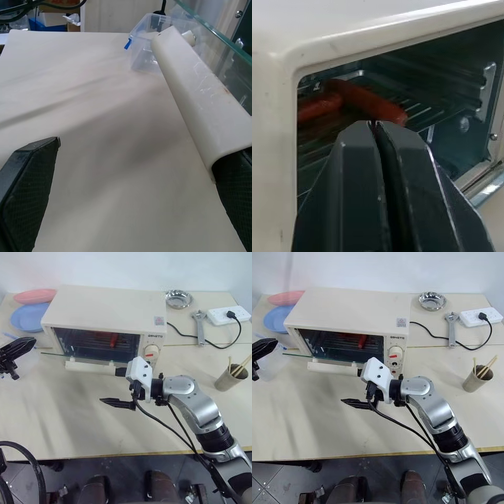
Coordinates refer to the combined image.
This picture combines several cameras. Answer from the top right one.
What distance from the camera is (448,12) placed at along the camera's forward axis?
198 millimetres

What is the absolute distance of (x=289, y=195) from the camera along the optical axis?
148 mm

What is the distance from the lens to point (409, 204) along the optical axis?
0.213ft

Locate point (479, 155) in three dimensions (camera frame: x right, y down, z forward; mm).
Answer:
(88, 25, 347)

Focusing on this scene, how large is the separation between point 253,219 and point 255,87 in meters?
0.061

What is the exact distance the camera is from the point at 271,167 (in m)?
0.143

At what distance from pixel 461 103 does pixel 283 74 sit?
0.789 feet

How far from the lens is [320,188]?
69mm

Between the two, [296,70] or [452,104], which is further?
[452,104]

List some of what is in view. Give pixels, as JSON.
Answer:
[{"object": "sausage tray", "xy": [324, 126]}]

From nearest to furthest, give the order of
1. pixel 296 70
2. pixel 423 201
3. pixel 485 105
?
pixel 423 201
pixel 296 70
pixel 485 105

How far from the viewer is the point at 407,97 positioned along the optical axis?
1.257 ft

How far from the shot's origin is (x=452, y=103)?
13.80 inches

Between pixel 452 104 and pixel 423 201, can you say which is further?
pixel 452 104

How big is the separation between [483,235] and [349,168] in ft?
0.081

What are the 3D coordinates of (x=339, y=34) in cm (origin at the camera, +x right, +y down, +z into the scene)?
(-1.4, -3.4, 14.1)

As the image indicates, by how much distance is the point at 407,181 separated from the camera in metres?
0.069
